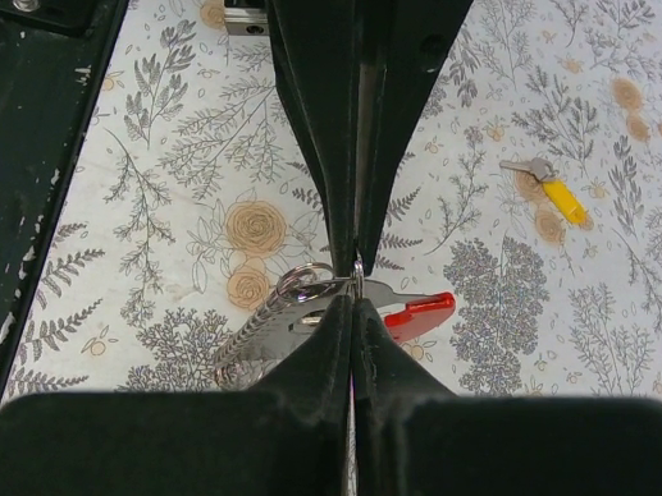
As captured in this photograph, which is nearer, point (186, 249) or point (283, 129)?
point (186, 249)

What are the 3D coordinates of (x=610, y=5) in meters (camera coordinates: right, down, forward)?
(0.308, -0.268, 0.534)

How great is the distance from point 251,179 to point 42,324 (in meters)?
0.149

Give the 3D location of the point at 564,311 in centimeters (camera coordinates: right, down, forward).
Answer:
(17.8, 4.9, 37.4)

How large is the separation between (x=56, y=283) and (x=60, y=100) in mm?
120

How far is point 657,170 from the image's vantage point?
461mm

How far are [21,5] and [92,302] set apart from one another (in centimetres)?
20.1

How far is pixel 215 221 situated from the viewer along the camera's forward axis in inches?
12.68

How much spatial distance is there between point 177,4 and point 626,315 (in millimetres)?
422

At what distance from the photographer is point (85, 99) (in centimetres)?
32.6

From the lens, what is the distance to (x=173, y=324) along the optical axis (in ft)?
0.965

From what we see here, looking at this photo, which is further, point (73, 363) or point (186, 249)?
point (186, 249)

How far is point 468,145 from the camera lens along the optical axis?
0.404 metres

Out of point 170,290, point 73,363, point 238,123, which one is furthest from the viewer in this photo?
point 238,123

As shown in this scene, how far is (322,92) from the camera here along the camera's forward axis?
126 millimetres

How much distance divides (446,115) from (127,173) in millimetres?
247

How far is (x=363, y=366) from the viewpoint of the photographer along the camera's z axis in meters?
0.093

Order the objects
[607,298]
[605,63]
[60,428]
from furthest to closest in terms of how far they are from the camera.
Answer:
[605,63], [607,298], [60,428]

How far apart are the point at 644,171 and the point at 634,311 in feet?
0.481

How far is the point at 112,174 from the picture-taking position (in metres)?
0.314

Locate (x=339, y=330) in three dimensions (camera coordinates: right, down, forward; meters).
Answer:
(0.002, 0.019, 0.114)

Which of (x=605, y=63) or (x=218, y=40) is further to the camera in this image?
(x=605, y=63)

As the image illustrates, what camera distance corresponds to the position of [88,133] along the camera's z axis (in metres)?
0.319
